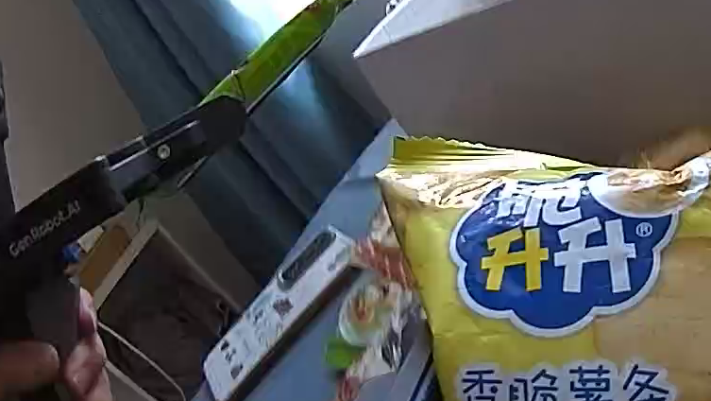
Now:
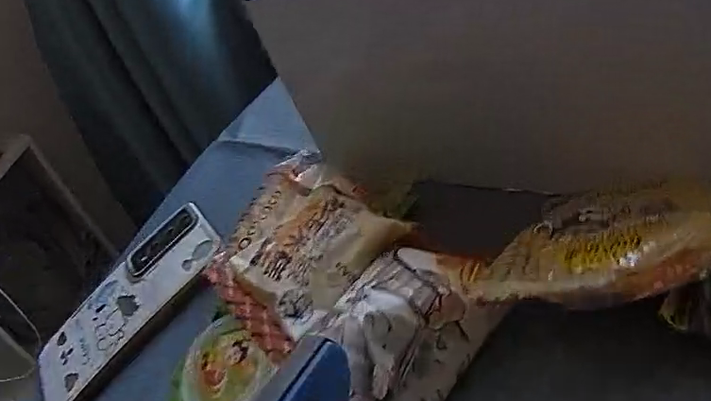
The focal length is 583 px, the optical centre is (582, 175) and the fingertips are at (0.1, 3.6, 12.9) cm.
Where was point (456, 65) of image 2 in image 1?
[517, 75]
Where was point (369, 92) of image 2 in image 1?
[460, 109]
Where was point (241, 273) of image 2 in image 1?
[380, 243]
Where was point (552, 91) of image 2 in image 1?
[585, 79]
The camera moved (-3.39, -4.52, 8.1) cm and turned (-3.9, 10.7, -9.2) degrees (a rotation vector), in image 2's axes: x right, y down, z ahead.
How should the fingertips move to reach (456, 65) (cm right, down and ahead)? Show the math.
In image 1: (517, 75)
Lens distortion: small
Corrected for the turn = (517, 75) rotated by (3.9, -10.7, 9.2) degrees = (423, 10)
Shift in y = 10 − 65 = -55 px
Pixels from centre = 10 − 175 = -165 px
Depth = (focal length × move down − pixels from centre × move ahead) ÷ shift = (583 × (-4.52) − (-165) × 8.1) ÷ (-55) = (-2635.16 − (-1336.5)) ÷ (-55) = -1298.66 ÷ (-55) = 23.6 cm
Right of the camera ≈ -5.3 cm
Down from the camera ≈ -4.6 cm
Offset = (right, down, depth) − fingertips = (-5.3, -4.6, 23.6) − (0.1, 3.6, 12.9) = (-5.4, -8.2, 10.7) cm
Between the fingers? no
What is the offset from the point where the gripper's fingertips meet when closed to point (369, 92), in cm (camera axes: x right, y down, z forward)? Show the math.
In image 1: (460, 109)
Lens distortion: small
Corrected for the turn = (460, 109) rotated by (3.9, -10.7, 9.2) degrees = (355, 34)
Shift in y = 34 − 92 = -58 px
Pixels from centre = 34 − 175 = -141 px
Depth = (focal length × move down − pixels from centre × move ahead) ÷ shift = (583 × (-4.52) − (-141) × 8.1) ÷ (-58) = (-2635.16 − (-1142.1)) ÷ (-58) = -1493.06 ÷ (-58) = 25.7 cm
Right of the camera ≈ -9.9 cm
Down from the camera ≈ -3.9 cm
Offset = (right, down, depth) − fingertips = (-9.9, -3.9, 25.7) − (0.1, 3.6, 12.9) = (-10.0, -7.5, 12.8) cm
Between the fingers? no
